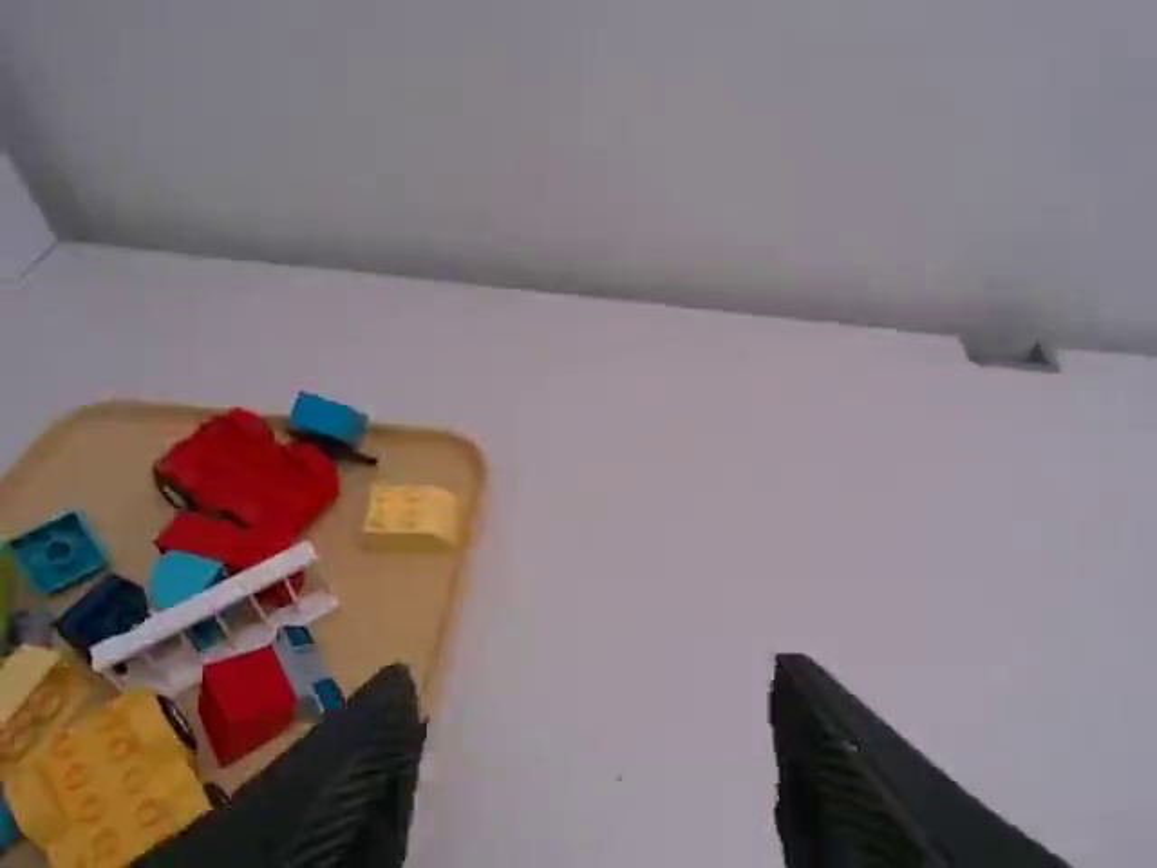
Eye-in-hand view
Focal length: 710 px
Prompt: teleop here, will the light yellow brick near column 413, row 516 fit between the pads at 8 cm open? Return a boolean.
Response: true

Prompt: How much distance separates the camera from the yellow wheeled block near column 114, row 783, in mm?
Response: 276 mm

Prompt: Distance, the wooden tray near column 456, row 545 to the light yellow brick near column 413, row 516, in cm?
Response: 2.9 cm

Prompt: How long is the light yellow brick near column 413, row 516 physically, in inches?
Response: 1.9 in

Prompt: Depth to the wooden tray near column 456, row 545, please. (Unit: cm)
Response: 38.5 cm

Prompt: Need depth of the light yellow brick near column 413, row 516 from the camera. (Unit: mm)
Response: 376 mm

